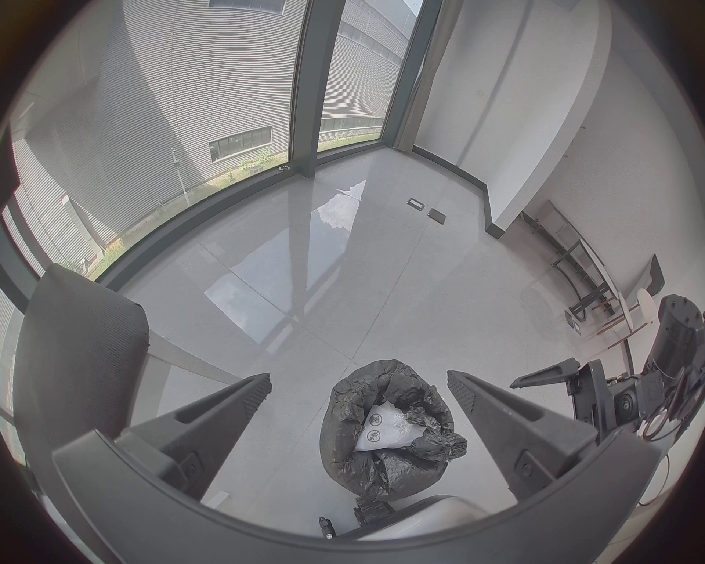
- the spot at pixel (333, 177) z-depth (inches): 46.5
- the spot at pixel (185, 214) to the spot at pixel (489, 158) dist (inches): 107.7
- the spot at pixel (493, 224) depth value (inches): 47.6
